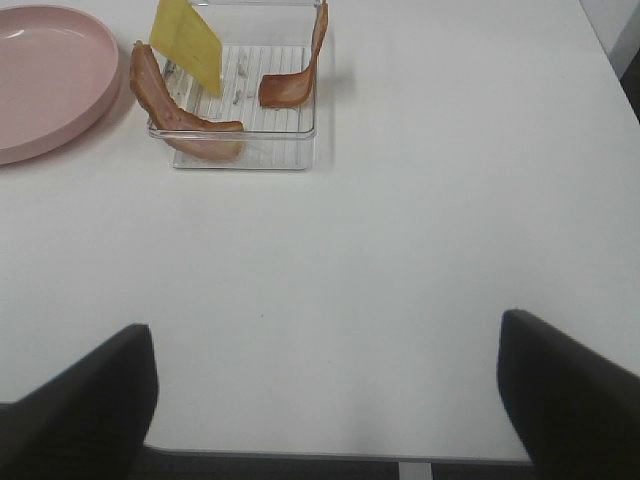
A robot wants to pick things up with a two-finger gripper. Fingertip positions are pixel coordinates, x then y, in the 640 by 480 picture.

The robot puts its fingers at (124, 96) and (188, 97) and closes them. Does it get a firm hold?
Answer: Yes

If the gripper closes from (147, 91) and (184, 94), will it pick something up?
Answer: No

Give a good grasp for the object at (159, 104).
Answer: [[125, 99], [204, 101]]

